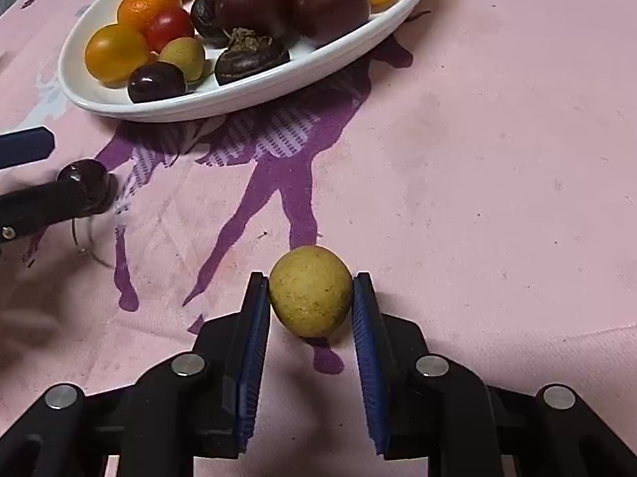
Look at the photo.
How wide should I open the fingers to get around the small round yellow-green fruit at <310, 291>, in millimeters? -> My estimate is 26 mm.
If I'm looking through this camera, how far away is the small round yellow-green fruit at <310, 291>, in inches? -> 4.5 in from the camera.
